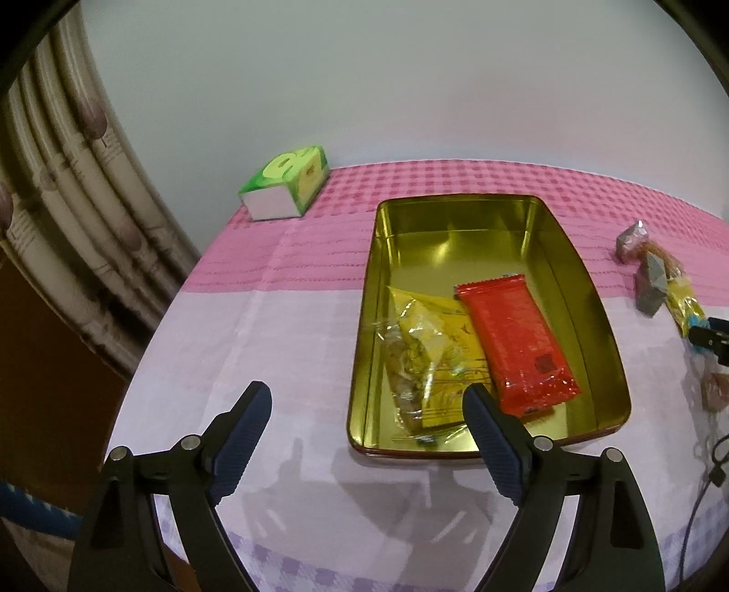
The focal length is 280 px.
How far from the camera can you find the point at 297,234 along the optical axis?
0.351 m

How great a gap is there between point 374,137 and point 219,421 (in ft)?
1.543

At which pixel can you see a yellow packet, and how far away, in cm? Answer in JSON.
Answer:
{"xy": [428, 345], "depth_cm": 16.9}

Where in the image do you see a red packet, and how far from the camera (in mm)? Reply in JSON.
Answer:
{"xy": [515, 341], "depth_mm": 167}

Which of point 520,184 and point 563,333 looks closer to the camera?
point 563,333

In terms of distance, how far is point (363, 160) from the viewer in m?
0.449

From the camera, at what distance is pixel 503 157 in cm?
38.2

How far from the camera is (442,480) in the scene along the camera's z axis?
151mm

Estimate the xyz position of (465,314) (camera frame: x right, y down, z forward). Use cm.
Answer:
(7.4, 0.5, 19.7)

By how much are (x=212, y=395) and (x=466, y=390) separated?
0.740 feet

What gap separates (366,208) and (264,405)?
1.015 ft

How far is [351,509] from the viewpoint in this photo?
0.149 metres

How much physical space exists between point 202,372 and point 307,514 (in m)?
0.173

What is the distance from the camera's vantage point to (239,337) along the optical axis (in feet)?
0.862

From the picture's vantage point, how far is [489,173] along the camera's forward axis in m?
0.364

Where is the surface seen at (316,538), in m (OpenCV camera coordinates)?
(-0.032, 0.154, 0.138)

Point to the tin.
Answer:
[611, 337]

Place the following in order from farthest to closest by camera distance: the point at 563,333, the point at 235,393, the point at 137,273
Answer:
1. the point at 137,273
2. the point at 235,393
3. the point at 563,333

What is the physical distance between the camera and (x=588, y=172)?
337mm

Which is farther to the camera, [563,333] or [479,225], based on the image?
[479,225]
